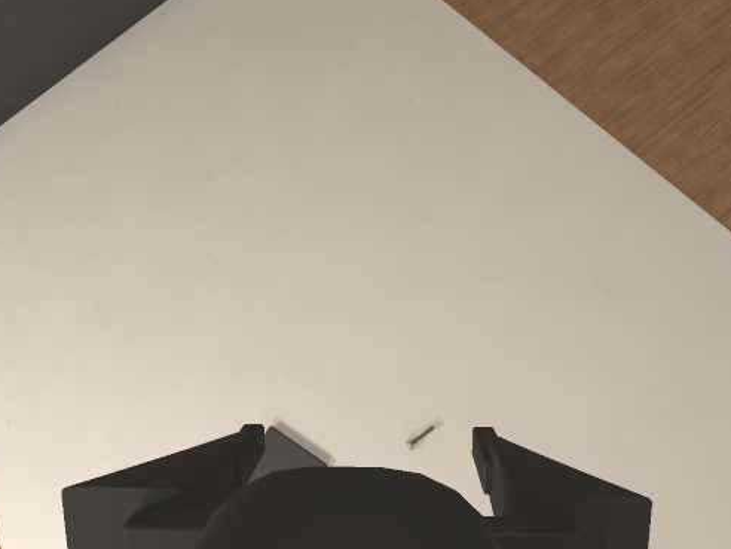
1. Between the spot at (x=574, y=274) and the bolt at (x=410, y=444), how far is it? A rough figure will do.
9 inches.
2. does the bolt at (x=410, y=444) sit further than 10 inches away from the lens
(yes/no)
Yes.
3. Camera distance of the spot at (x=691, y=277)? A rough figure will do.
17 inches.
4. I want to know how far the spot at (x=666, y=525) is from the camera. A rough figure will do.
15 inches.
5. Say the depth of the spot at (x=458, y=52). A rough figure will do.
23 inches.
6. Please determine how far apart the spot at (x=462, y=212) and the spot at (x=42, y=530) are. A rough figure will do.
22 inches.
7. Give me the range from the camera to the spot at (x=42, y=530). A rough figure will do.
20 inches.
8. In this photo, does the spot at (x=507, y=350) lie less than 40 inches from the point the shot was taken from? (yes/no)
Yes.
